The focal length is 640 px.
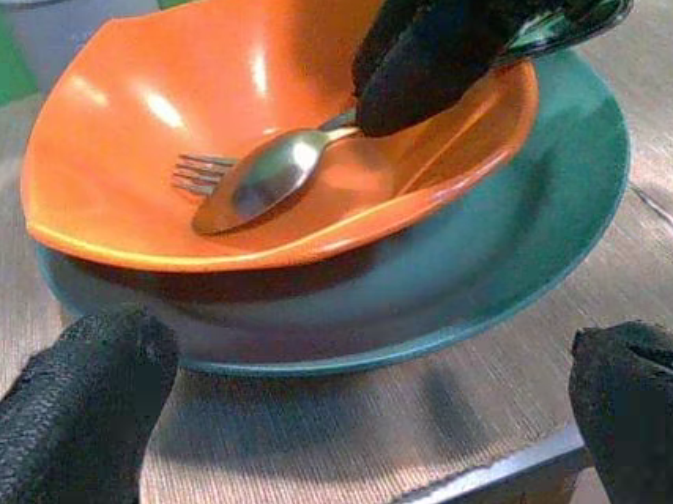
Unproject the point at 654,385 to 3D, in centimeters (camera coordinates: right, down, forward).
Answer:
(3.9, 1.6, 7.9)

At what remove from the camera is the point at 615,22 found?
0.203m

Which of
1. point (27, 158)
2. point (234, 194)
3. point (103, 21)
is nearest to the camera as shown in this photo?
point (27, 158)

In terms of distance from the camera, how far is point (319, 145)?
0.252m

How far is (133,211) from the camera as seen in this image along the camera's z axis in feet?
0.808

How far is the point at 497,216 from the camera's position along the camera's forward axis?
0.237 m

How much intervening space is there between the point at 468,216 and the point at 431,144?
31mm

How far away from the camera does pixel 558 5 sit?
175 mm

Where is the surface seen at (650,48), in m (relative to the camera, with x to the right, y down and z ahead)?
(0.162, -0.105, 0.342)

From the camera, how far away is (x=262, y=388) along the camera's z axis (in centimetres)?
21.1

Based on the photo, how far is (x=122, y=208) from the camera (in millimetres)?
242

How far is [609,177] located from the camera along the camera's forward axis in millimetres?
222

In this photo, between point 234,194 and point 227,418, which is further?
point 234,194

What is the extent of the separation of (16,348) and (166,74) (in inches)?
5.29

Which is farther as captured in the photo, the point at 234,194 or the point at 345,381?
the point at 234,194

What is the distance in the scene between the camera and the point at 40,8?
0.972ft

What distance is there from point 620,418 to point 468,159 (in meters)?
0.132

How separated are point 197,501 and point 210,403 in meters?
0.033

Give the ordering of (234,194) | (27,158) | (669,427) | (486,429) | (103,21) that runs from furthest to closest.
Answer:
(103,21) → (234,194) → (27,158) → (486,429) → (669,427)

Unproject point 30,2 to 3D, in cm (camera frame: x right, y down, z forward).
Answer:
(-13.9, -11.4, 29.5)

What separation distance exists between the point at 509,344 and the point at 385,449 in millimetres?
56

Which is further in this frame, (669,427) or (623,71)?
(623,71)

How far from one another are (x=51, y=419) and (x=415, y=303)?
160 mm
